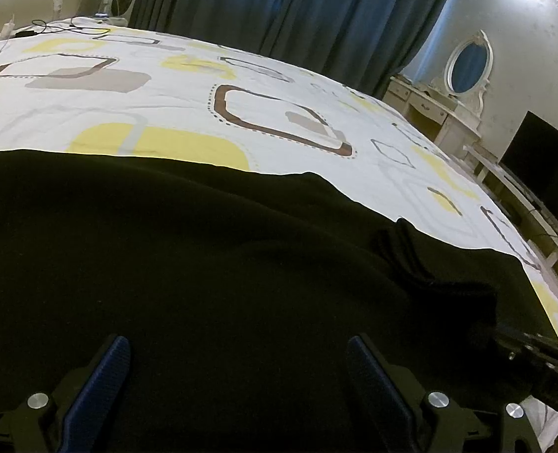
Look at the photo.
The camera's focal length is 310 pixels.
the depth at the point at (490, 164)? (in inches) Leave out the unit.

70.4

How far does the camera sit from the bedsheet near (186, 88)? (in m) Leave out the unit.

0.474

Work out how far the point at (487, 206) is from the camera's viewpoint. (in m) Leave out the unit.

0.783

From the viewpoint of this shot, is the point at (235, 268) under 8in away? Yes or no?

Yes.

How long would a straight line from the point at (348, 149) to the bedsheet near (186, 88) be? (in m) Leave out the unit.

0.300

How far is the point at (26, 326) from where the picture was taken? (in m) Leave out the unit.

0.090

